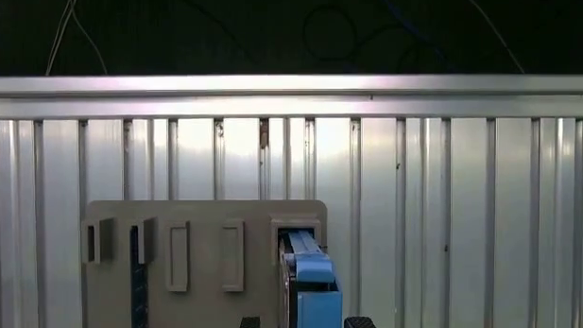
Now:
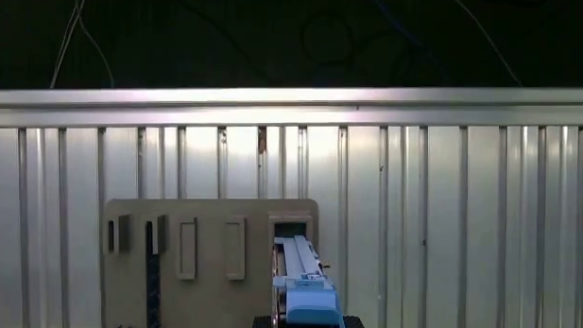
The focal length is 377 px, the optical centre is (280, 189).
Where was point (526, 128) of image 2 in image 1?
[562, 120]
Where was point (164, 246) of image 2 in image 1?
[152, 254]
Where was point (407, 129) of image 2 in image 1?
[428, 121]
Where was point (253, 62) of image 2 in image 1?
[253, 58]
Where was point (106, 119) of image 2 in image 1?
[87, 110]
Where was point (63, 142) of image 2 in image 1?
[40, 136]
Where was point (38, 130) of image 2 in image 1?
[11, 123]
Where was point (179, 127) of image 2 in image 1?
[170, 119]
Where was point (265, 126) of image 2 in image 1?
[267, 117]
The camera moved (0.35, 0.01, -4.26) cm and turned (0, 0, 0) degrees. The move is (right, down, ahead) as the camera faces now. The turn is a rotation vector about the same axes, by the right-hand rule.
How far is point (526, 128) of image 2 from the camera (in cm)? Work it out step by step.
Same point in image 1: (562, 120)
Lens distortion: small
Without the rotation = (562, 120) rotated by (0, 0, 0) degrees = (562, 120)
Shift in x = 562 - 526 = 36 px
Pixels from centre = 562 - 280 = 282 px
Depth = (focal length · move right - pixels from centre · move ahead) / shift = (377 · 0.35 - 282 · (-4.26)) / 36 = (131.95 - (-1201.32)) / 36 = 1333.27 / 36 = 37.0 cm
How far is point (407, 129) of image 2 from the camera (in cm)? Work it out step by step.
Same point in image 1: (428, 121)
Lens distortion: small
Without the rotation = (428, 121) rotated by (0, 0, 0) degrees = (428, 121)
Shift in x = 428 - 407 = 21 px
Pixels from centre = 428 - 280 = 148 px
Depth = (focal length · move right - pixels from centre · move ahead) / shift = (377 · 0.35 - 148 · (-4.26)) / 21 = (131.95 - (-630.48)) / 21 = 762.43 / 21 = 36.3 cm
